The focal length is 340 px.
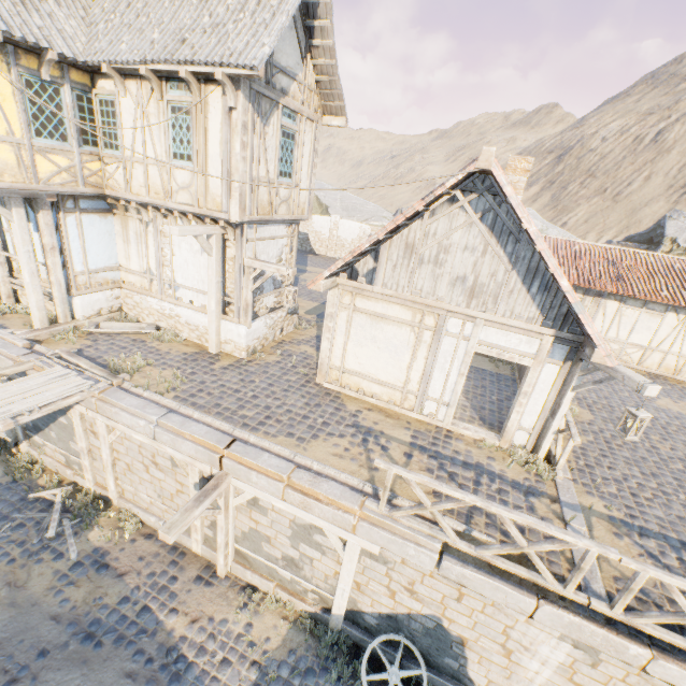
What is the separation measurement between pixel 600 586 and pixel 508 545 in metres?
1.67

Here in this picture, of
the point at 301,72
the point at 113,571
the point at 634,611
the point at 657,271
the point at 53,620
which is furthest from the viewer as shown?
the point at 657,271

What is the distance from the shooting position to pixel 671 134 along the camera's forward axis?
45131mm

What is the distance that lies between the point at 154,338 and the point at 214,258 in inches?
142

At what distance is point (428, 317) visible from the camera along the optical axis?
8016mm

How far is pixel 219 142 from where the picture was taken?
8.08 m

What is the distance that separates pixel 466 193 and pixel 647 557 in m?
7.40

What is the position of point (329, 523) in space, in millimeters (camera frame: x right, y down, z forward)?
(-241, 3222, 6156)

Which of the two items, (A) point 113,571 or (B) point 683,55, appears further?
(B) point 683,55

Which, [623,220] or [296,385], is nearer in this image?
[296,385]

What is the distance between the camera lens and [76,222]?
32.8ft

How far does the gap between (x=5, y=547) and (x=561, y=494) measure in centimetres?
1221

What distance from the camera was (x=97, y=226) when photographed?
10538 mm

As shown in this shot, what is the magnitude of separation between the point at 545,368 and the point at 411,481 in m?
4.15

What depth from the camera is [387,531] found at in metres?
5.78

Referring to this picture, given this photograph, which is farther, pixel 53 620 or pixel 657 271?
pixel 657 271

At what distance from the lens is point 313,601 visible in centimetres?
731

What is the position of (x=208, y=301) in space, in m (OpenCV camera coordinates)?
(-3.90, -1.20, 9.94)

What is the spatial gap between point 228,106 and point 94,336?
7626mm

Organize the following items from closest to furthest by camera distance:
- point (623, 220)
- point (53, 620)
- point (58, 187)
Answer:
point (53, 620)
point (58, 187)
point (623, 220)

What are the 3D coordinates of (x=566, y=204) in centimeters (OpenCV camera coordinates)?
(3100, -1920, 4782)

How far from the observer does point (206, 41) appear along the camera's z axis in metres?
7.51

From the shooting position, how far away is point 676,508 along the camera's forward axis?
7.30 meters
